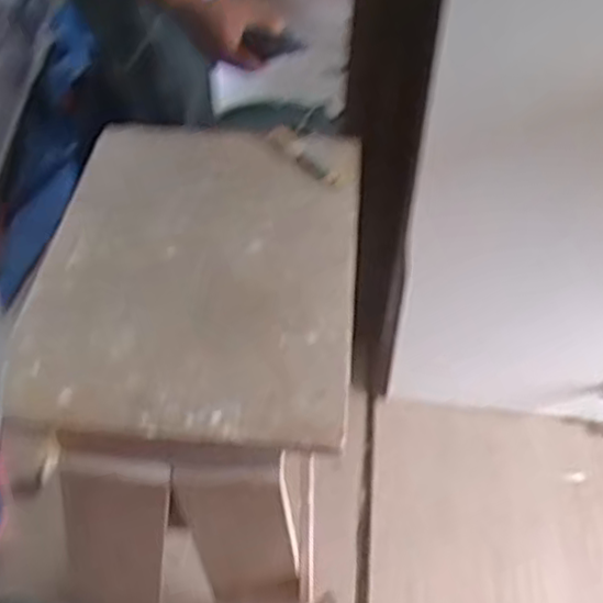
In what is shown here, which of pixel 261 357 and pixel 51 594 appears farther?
pixel 51 594

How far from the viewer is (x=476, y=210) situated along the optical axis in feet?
4.458

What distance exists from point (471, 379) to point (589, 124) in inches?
19.85

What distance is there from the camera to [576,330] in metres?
1.471

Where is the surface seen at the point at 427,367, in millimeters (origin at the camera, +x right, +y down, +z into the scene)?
(241, 126, 1490)

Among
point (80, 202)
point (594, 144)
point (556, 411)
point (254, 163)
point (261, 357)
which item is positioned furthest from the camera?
point (556, 411)

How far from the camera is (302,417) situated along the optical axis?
0.866m

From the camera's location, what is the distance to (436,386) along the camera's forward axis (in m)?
1.508

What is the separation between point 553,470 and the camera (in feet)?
4.738

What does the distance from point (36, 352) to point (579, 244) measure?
98.9cm

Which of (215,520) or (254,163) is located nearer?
(215,520)

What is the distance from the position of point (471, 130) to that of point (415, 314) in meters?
0.346

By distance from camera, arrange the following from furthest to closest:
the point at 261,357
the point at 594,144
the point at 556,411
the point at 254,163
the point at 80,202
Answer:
1. the point at 556,411
2. the point at 594,144
3. the point at 254,163
4. the point at 80,202
5. the point at 261,357

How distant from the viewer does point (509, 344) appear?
1.480 metres

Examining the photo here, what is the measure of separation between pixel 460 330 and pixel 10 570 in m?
0.890

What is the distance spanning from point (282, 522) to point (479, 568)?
0.435 meters

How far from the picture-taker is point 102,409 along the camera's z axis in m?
0.870

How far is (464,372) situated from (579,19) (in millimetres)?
646

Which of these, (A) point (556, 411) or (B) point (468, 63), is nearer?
(B) point (468, 63)

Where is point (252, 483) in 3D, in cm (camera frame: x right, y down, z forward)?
(-6.2, 22.9, 96.7)

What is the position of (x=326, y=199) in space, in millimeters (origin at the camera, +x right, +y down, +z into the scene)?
(38, -152, 1165)

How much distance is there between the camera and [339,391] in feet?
2.928

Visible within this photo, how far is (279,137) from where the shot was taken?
127.8cm
